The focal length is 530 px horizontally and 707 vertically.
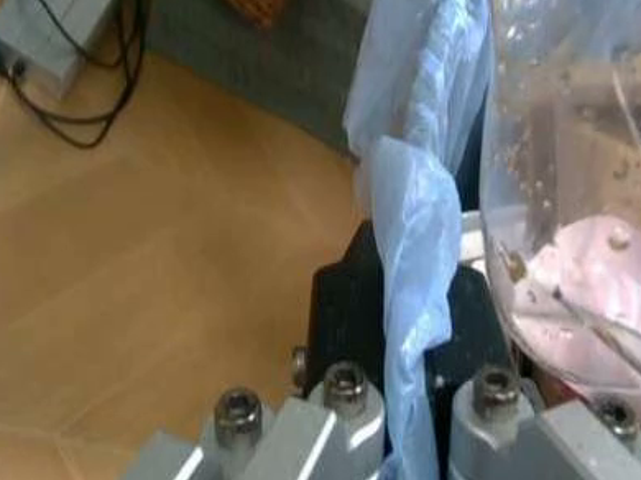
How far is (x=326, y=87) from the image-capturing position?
3.872 feet

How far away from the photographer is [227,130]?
111.5cm

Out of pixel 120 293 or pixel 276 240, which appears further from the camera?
pixel 276 240

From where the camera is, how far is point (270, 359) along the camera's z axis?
966 millimetres

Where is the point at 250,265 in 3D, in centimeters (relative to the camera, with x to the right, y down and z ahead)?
(-13.1, 3.8, 102.0)

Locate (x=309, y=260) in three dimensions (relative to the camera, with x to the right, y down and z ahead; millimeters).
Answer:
(-20, 33, 1079)

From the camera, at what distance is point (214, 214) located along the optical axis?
1.027 metres

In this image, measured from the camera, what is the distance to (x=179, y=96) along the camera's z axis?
3.589 ft

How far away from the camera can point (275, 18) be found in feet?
3.637

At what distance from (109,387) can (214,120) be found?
46.3 cm

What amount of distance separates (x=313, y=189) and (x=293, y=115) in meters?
0.136

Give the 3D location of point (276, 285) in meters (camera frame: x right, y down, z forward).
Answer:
(-0.082, 0.067, 1.030)

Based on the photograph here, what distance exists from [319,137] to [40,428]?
2.324ft

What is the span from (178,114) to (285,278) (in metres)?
0.325

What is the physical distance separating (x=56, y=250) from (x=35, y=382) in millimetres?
165

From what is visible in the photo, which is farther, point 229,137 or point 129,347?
point 229,137

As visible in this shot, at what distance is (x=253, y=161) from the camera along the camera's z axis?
1116 mm

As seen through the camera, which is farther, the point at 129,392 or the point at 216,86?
the point at 216,86

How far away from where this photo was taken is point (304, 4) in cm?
117.5

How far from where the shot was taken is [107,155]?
973 millimetres

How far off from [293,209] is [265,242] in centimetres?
9.6
